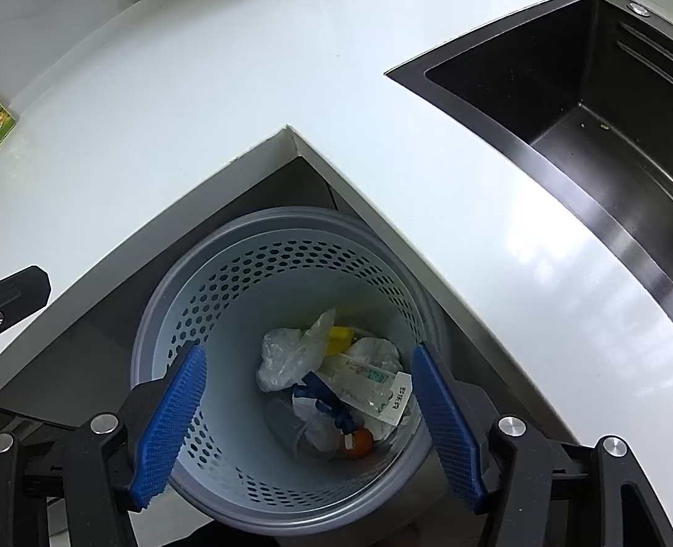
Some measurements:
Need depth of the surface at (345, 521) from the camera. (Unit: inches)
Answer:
approx. 8.6 in
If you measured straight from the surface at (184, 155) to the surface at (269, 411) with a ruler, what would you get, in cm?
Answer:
approx. 33.4 cm
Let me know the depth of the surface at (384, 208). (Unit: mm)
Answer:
approx. 228 mm
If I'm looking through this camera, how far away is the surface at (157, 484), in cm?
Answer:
approx. 7.0 cm
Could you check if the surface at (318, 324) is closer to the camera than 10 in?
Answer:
nope
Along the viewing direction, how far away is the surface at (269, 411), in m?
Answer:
approx. 0.468 m
